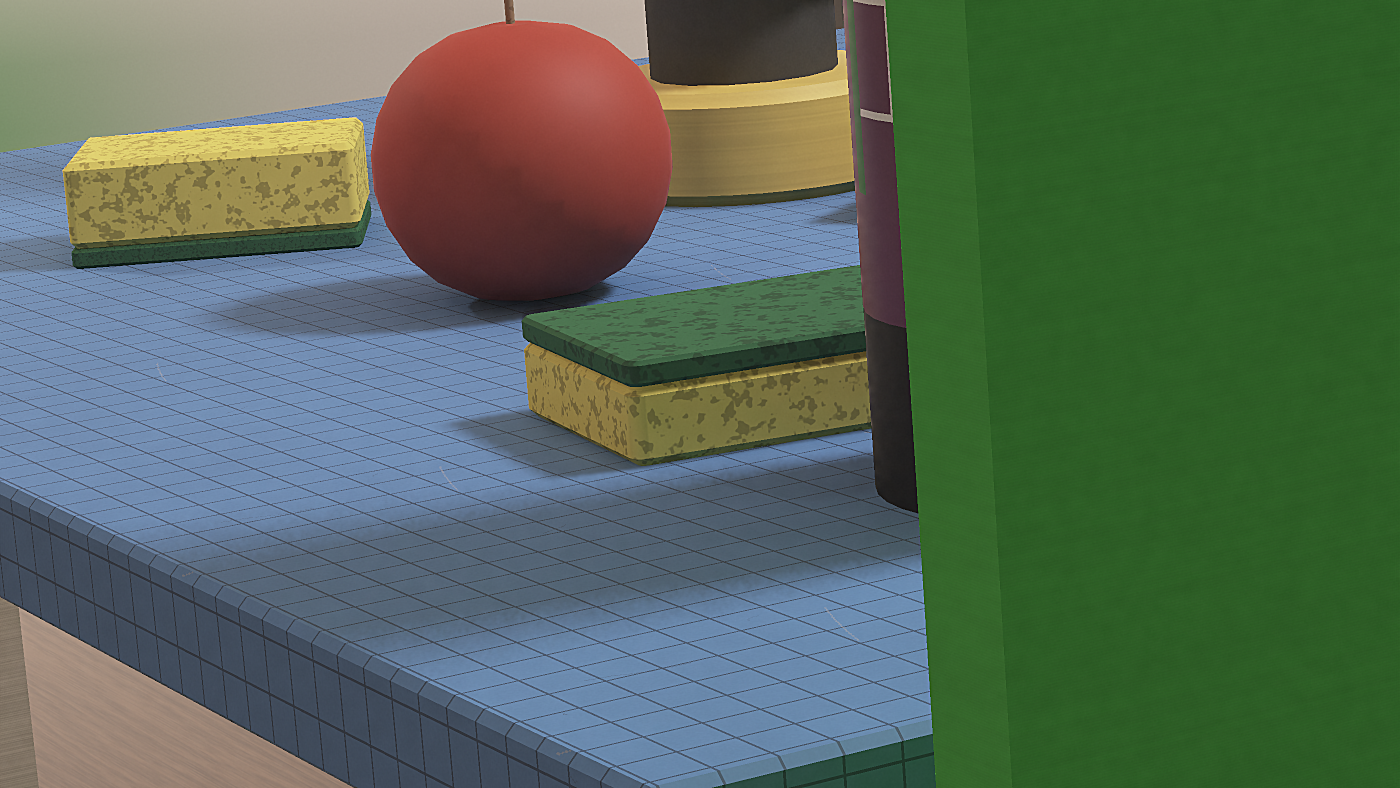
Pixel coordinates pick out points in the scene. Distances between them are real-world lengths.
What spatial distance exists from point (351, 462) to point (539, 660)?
18.8 centimetres

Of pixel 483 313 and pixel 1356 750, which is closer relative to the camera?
pixel 1356 750

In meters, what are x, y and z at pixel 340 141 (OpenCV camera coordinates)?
(-0.108, -0.076, 1.244)

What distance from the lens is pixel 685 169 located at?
1.268 metres

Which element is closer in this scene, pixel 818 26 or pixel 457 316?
pixel 457 316

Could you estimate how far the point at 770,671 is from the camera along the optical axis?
0.763m

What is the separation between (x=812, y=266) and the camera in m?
1.161

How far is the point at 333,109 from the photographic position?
1.550m

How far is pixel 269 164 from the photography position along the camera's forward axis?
1.240m

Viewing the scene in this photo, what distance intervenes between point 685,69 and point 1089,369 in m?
0.723

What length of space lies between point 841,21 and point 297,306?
2221 millimetres

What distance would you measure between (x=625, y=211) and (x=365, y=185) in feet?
0.614

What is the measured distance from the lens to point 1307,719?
59.9 cm

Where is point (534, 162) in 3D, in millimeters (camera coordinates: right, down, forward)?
(-44, -61, 1099)

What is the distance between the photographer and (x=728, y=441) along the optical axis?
93.9cm

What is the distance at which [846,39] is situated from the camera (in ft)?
2.864

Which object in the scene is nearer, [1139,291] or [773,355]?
[1139,291]

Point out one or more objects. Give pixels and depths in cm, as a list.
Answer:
- sponge (218,193): 124.1 cm
